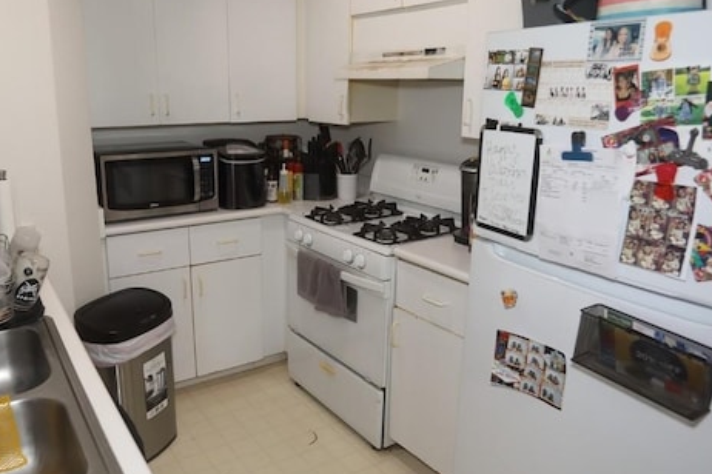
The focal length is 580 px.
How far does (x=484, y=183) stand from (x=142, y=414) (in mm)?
1725

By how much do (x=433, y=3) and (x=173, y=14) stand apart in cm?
127

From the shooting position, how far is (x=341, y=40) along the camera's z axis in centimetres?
293

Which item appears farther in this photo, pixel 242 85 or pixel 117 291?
pixel 242 85

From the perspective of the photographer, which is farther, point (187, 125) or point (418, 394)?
point (187, 125)

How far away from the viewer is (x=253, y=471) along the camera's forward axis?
8.12 ft

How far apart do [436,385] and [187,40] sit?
202 cm

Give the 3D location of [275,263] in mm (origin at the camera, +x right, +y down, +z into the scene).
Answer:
(-439, 145, 3118)

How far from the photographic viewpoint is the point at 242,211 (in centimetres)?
295

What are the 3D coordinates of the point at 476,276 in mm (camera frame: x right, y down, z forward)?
(358, 117, 1766)

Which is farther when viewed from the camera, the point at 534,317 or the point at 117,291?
the point at 117,291

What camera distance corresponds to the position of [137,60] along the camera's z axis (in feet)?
8.95

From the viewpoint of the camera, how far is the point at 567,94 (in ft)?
4.71

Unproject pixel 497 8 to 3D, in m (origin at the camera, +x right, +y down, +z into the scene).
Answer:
(0.51, -0.83, 2.15)

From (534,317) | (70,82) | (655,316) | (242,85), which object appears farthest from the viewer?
(242,85)

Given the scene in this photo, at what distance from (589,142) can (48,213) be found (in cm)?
177

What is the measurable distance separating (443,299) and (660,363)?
93 cm

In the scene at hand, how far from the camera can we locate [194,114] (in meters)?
2.96

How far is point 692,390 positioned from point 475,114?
134 cm

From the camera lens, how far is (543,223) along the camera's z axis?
60.2 inches

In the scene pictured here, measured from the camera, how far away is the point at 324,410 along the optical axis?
9.67ft

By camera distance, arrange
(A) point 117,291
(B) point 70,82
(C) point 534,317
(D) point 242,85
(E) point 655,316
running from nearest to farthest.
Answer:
(E) point 655,316
(C) point 534,317
(B) point 70,82
(A) point 117,291
(D) point 242,85

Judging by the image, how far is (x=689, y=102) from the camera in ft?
4.00
